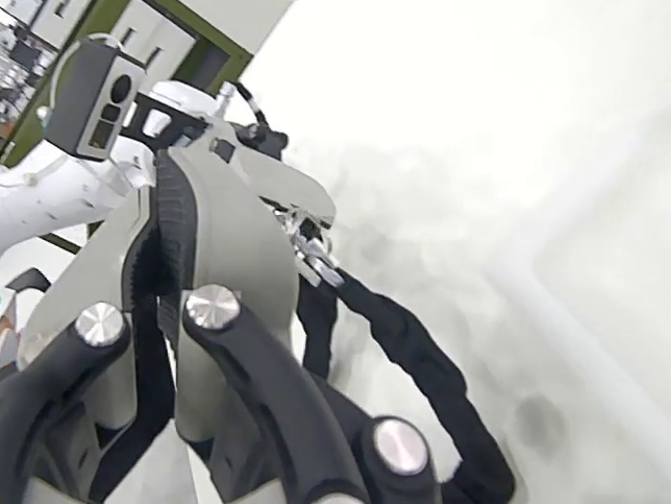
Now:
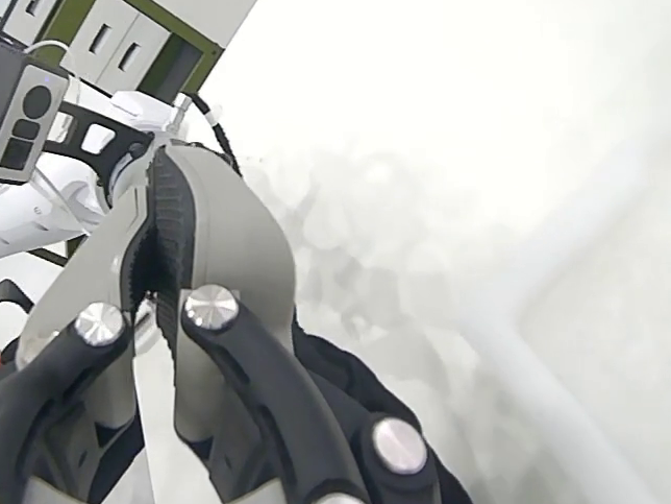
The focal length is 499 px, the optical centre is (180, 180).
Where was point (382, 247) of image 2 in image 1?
[413, 224]
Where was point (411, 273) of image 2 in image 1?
[439, 245]
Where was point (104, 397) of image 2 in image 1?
on the gripper
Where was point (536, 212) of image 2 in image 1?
[553, 188]
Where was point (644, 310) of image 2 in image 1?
[645, 255]
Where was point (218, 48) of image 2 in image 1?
[246, 53]
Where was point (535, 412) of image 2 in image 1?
[552, 343]
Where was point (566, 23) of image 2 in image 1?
[582, 26]
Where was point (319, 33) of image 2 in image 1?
[352, 36]
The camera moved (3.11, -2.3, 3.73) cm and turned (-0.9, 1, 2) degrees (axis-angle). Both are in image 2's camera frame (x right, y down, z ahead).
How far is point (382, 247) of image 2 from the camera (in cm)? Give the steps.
In image 1: (413, 224)
Lens distortion: small
Corrected for the turn = (413, 224) rotated by (0.9, -1, -2) degrees = (403, 208)
Shift in y = 208 - 247 = -39 px
Pixels from centre = 208 - 180 = 28 px
Depth = (focal length × move down - pixels from centre × move ahead) / shift = (499 × (-2.3) - 28 × 3.73) / (-39) = (-1147.7 - 104.44) / (-39) = -1252.14 / (-39) = 32.1 cm
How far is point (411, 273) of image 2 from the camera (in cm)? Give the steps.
In image 1: (439, 245)
Lens distortion: small
Corrected for the turn = (439, 245) rotated by (0.9, -1, -2) degrees = (430, 228)
Shift in y = 228 - 273 = -45 px
Pixels from centre = 228 - 180 = 48 px
Depth = (focal length × move down - pixels from centre × move ahead) / shift = (499 × (-2.3) - 48 × 3.73) / (-45) = (-1147.7 - 179.04) / (-45) = -1326.74 / (-45) = 29.5 cm
